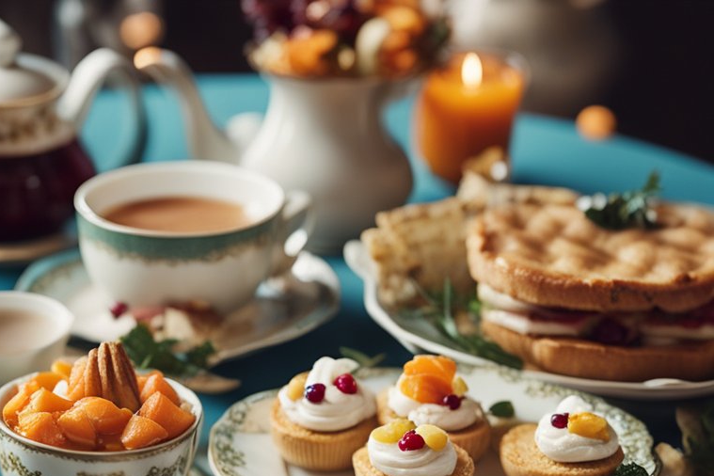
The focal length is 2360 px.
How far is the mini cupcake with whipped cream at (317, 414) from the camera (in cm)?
106.2
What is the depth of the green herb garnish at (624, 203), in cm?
122.5
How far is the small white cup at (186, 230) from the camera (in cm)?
121.8
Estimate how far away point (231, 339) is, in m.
1.262
